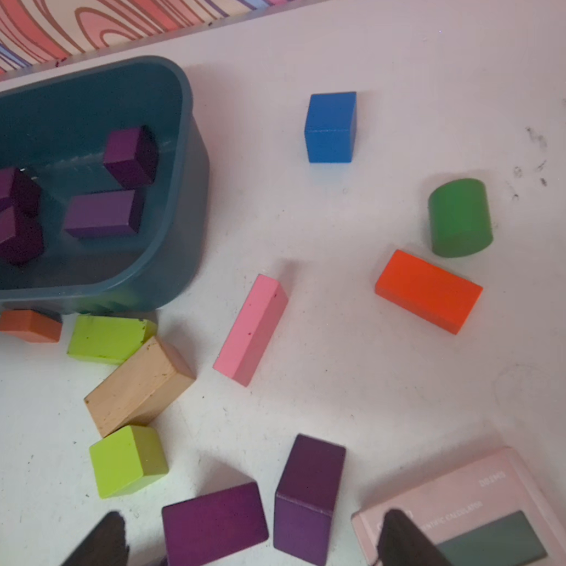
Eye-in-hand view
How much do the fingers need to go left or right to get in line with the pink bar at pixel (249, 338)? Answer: 0.3 cm to the left.
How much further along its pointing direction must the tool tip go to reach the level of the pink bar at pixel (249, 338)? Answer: ~12.6 cm.
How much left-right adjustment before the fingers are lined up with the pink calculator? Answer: 10.6 cm to the right.
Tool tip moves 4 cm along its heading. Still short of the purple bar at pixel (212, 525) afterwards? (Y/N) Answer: Y.
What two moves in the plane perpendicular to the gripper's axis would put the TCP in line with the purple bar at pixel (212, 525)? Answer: 2.2 cm to the left, then 8.8 cm down.
